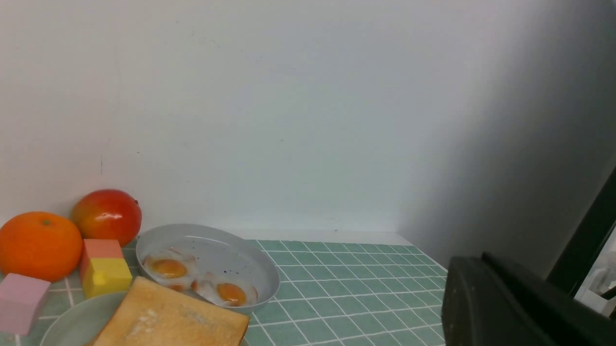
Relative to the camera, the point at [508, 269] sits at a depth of 10 cm.
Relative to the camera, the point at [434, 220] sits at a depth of 96 cm.
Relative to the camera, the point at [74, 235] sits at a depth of 45 cm.
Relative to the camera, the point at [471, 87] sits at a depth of 82 cm.
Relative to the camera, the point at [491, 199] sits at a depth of 101 cm.
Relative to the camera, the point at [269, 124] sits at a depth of 63 cm.
